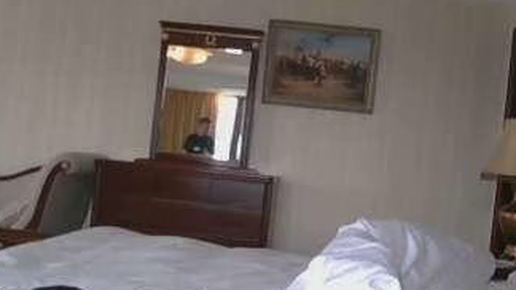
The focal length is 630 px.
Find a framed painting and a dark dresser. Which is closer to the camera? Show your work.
Framed painting: at (322, 67), depth ≈ 439.0 cm
Dark dresser: at (168, 198), depth ≈ 396.0 cm
Compare the depths: 396.0 < 439.0
Closer: dark dresser
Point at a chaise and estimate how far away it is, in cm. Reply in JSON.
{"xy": [46, 198], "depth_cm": 372.1}
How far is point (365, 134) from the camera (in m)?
4.392
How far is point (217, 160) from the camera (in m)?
4.388
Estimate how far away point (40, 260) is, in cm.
176.9
